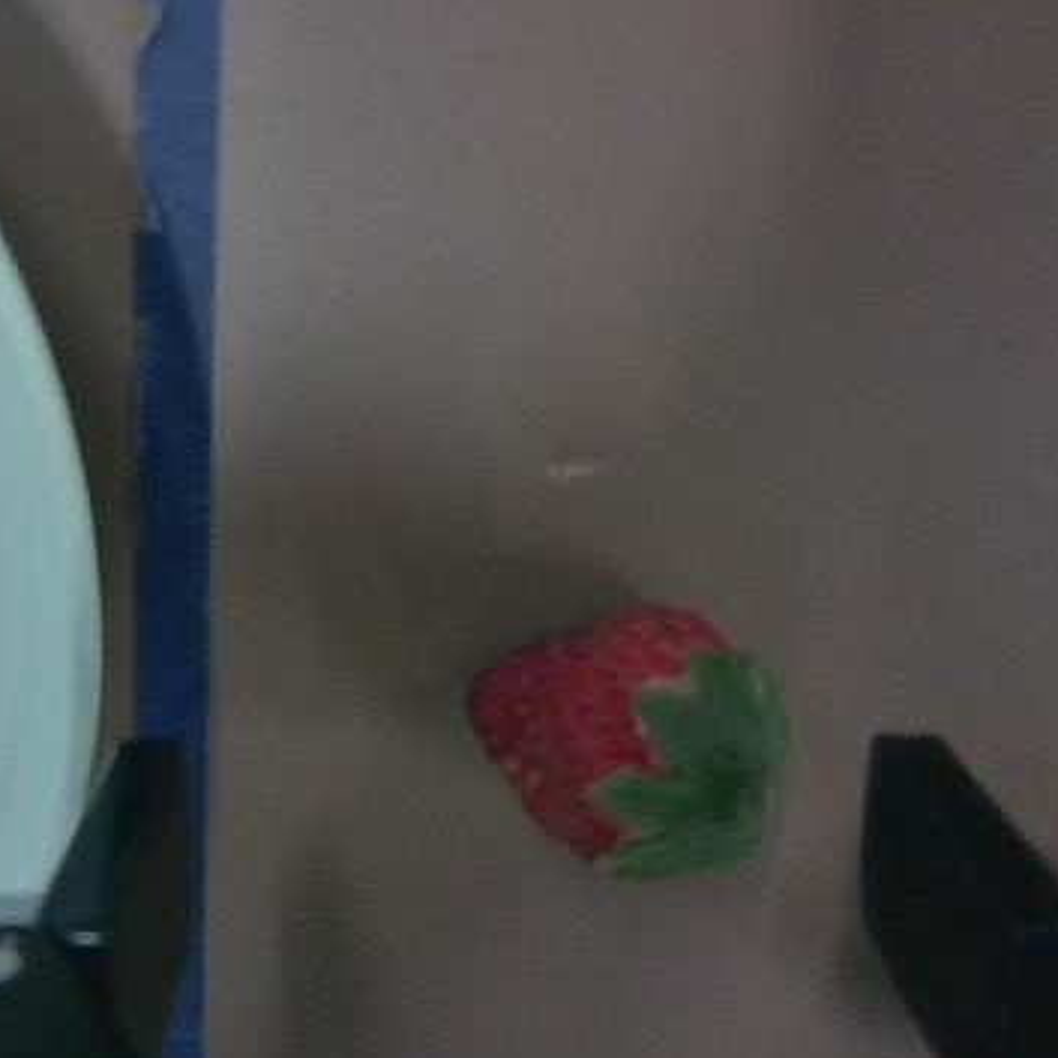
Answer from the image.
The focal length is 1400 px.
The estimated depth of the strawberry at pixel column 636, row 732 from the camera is 16 centimeters.
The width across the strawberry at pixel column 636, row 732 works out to 3 centimeters.
